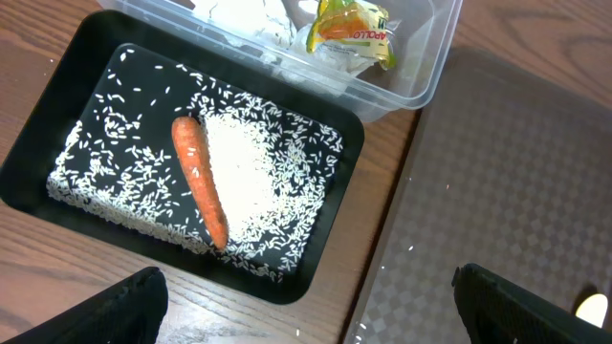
Tell me if the carrot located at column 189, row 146 is further right than the fingers.
no

tcp to the carrot along the approach axis, how far
19 centimeters ahead.

Which way must you shift to be aligned with the black tray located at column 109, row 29: left or right?
Left, that's it.

How far ahead of the fingertips, in the direction they point, is the black tray?
25 centimeters forward.

